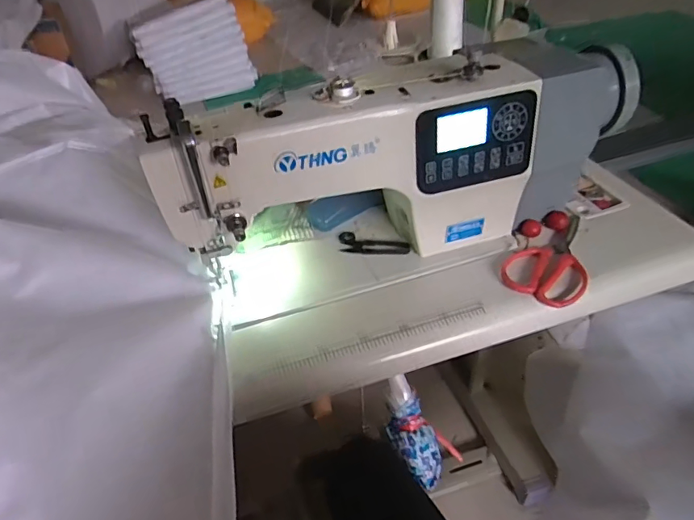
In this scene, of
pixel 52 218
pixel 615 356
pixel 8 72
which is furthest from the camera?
pixel 8 72

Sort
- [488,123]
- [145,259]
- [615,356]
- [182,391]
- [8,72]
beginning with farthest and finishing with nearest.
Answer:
[8,72], [615,356], [145,259], [488,123], [182,391]

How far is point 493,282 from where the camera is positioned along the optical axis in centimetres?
65.4

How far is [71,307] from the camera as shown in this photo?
598 mm

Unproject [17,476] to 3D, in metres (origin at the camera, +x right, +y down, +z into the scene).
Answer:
(-0.298, 0.195, 0.422)

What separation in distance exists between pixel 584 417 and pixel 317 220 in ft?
1.751

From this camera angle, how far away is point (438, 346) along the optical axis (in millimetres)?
595

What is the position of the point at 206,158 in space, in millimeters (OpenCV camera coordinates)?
(-150, -107, 516)

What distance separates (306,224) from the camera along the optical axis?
0.759 meters

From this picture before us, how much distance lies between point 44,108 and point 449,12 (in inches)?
40.38

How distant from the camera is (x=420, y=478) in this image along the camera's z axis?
723mm

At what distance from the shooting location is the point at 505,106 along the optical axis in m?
0.585

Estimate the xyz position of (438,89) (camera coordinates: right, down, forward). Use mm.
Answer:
(106, -199, 588)

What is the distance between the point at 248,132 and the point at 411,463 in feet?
1.725

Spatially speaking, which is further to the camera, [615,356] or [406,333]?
[615,356]

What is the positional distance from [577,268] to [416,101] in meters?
0.316

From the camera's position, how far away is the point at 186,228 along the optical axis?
563mm

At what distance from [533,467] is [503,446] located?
7.7cm

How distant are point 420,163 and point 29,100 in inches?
51.45

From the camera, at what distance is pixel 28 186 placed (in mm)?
741

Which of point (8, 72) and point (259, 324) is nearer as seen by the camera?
point (259, 324)

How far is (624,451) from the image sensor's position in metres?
0.740
